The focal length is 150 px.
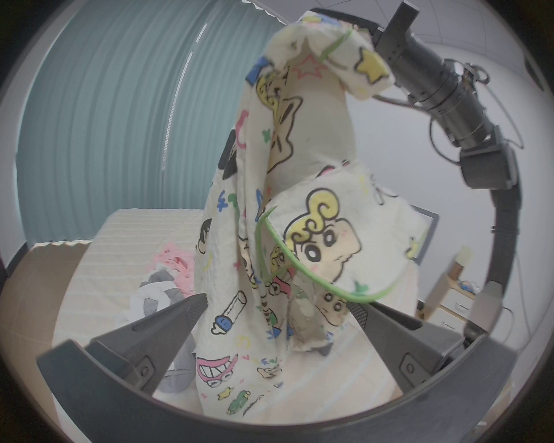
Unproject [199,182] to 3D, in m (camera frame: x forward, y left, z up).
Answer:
(1.360, 0.764, 0.384)

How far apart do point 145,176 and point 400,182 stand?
7.455 feet

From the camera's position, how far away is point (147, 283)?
30.3 centimetres

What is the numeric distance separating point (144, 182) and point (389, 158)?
2254 millimetres

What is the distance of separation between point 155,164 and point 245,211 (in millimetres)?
1456

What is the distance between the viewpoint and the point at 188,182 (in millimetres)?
1283

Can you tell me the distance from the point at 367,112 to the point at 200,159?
183.9 cm

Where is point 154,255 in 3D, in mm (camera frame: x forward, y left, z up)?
(491, 492, -137)

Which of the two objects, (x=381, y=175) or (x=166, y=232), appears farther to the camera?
(x=381, y=175)

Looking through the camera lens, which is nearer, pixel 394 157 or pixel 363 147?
pixel 394 157

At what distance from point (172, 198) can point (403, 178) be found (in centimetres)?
217.0

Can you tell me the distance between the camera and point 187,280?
0.353 metres

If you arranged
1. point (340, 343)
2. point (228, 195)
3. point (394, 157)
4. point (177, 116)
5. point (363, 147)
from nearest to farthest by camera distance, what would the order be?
point (228, 195) < point (340, 343) < point (177, 116) < point (394, 157) < point (363, 147)

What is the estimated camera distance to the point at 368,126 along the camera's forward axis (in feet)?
4.186

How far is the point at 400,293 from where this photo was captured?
21.60 inches

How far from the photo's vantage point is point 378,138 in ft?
3.994

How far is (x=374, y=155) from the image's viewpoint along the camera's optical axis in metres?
1.274

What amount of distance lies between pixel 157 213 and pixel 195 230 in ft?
1.250

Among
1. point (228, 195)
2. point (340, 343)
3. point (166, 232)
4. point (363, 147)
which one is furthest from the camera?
point (363, 147)

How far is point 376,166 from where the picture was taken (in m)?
1.277

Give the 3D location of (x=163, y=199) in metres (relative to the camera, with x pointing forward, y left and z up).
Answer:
(1.162, 1.036, 0.204)

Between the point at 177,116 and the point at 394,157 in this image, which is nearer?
the point at 177,116

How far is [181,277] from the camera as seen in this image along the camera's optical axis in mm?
360
